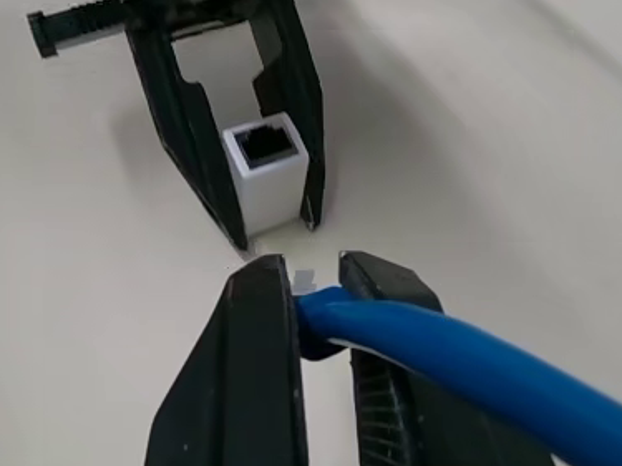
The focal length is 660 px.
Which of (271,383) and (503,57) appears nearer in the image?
(271,383)

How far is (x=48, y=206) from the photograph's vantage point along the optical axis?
0.724 feet

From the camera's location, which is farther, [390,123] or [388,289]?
[390,123]

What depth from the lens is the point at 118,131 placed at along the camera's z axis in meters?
0.238

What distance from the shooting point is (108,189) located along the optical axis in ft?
0.729

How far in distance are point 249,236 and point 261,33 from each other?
63 mm

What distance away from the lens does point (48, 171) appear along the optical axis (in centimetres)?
23.0

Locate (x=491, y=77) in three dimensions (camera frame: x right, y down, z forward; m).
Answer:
(0.064, -0.055, 0.237)

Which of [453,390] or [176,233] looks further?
[176,233]

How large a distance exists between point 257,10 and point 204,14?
0.017 meters

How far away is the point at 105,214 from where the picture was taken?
0.216 metres

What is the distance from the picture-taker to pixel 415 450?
0.064m

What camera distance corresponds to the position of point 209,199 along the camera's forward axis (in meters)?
0.185

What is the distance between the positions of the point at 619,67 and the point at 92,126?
19.1 cm

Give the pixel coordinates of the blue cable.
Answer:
(521,390)

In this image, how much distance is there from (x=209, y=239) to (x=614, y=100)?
143 millimetres

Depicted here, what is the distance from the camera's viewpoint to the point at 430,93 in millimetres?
234

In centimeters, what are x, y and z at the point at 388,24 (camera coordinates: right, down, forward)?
(3.0, -8.2, 25.7)
